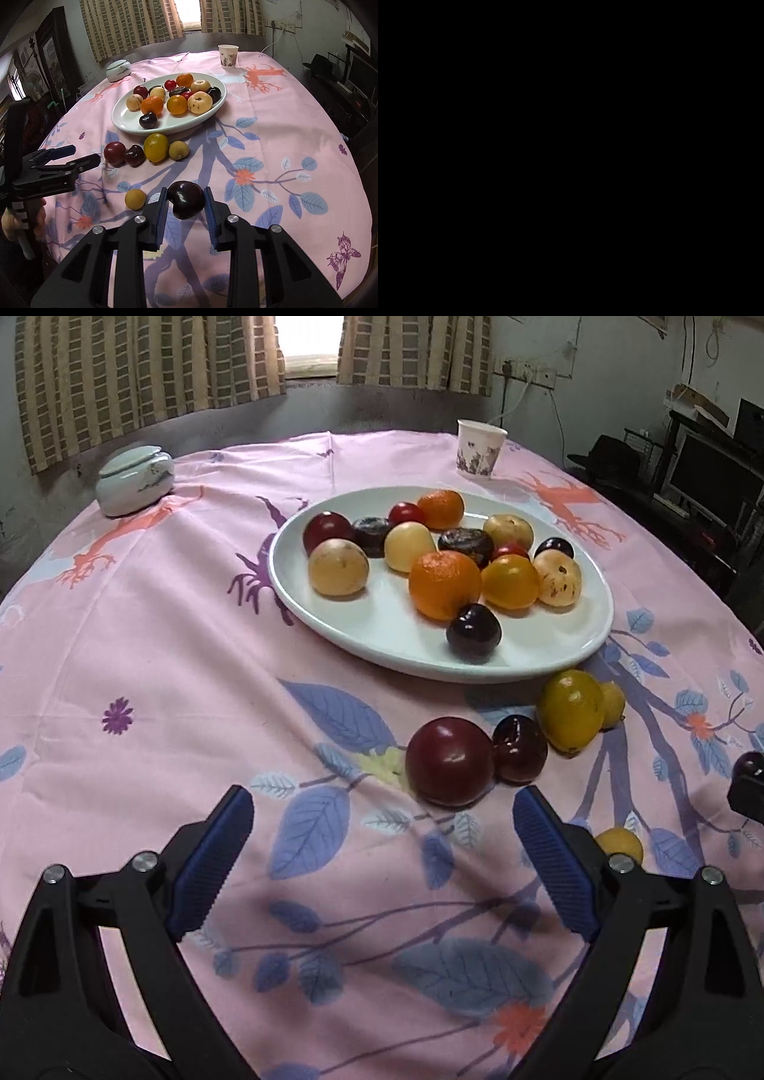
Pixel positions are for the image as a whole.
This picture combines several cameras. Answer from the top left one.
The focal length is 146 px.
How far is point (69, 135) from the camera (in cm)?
33.6
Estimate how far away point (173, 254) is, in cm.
12.7
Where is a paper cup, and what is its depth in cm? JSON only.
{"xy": [227, 56], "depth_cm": 39.6}
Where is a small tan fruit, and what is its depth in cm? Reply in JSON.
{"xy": [178, 149], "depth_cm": 20.0}
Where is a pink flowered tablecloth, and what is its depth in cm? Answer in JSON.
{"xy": [283, 118], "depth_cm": 21.8}
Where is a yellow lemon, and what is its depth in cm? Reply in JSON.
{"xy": [156, 147], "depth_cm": 19.8}
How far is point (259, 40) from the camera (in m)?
0.771
